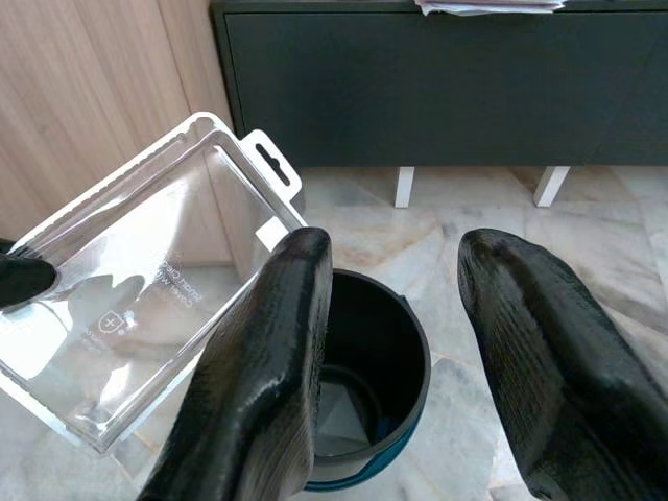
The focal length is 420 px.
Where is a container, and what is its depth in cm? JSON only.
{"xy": [379, 406], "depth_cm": 73.7}
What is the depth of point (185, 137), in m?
0.236
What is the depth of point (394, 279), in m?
0.958
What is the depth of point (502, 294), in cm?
7.3
